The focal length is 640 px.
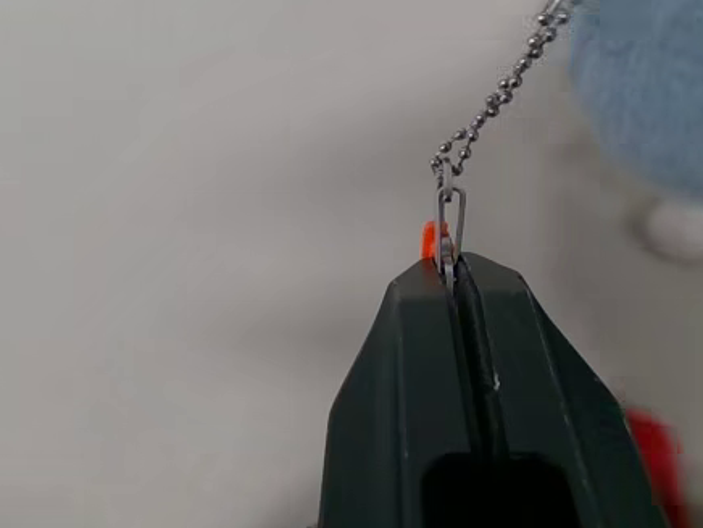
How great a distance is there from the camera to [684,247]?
4.25 inches

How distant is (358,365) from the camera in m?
0.071

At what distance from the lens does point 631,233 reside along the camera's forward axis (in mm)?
113

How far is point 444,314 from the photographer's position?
7.3 centimetres

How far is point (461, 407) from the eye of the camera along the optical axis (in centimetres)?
6.4

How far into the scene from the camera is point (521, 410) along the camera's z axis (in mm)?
63

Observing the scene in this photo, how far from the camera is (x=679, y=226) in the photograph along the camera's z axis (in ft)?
0.359

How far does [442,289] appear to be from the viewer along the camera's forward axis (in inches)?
3.08

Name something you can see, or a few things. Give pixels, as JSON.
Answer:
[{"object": "ball chain", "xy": [515, 83]}]
